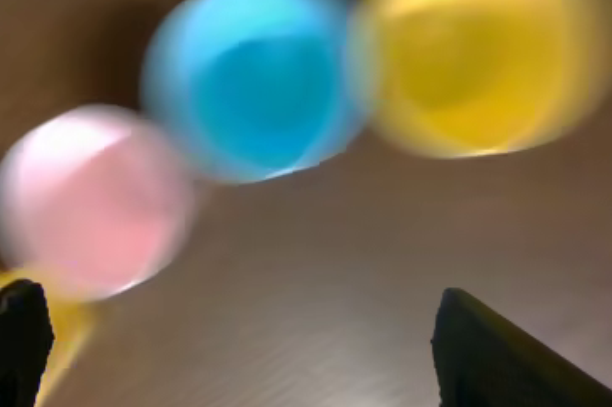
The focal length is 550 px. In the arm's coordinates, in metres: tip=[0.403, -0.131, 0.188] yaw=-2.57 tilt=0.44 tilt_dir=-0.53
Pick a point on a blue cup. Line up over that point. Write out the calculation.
Blue cup: at (254, 74)
Going straight down, the gripper lands at: (313, 183)
Error right in the image ≈ -0.019 m
Error up in the image ≈ 0.052 m
Image right, in the arm's axes = (cos(yaw), sin(yaw)) = (cos(-2.57), sin(-2.57)) = (-0.841, -0.541)
Image up, in the arm's axes = (-sin(yaw), cos(yaw)) = (0.541, -0.841)
Move = error right × image right + error up × image up = -0.019 × (-0.841, -0.541) + 0.052 × (0.541, -0.841) = (0.044, -0.033) m
New position = tip + move = (0.403, -0.131) + (0.044, -0.033) = (0.447, -0.164) m
Length of the move = √(0.044² + (-0.033)²) = 0.055 m
Already lined up (within 0.02 m)? 0.055 ≥ 0.02, so no
